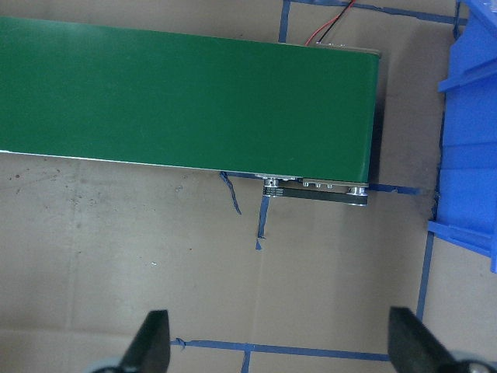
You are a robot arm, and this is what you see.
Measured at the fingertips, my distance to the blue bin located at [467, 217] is 36.7cm.
